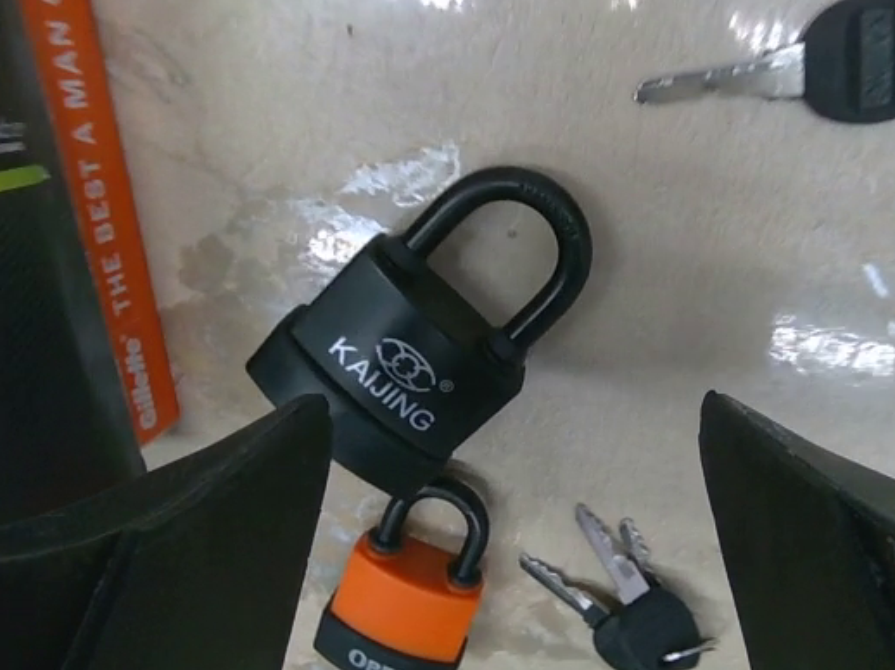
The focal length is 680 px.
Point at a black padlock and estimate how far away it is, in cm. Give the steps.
Pixel: (412, 368)
Opposite edges: (366, 245), (517, 393)
Apparent size = sqrt((517 - 366)^2 + (393 - 245)^2) = 211 px
Physical size: about 5.1 cm
Distance from the camera = focal length * physical size / apparent size = 680 * 5.1 / 211 = 16.4 cm
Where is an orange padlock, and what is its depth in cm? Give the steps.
Pixel: (405, 603)
Opposite edges: (351, 556), (475, 609)
Apparent size = sqrt((475 - 351)^2 + (609 - 556)^2) = 135 px
Physical size: about 4.0 cm
Distance from the camera = focal length * physical size / apparent size = 680 * 4.0 / 135 = 20.1 cm
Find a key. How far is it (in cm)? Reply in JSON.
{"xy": [854, 68], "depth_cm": 14.2}
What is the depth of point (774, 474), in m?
0.106
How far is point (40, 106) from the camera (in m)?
0.153
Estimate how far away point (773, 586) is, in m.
0.106
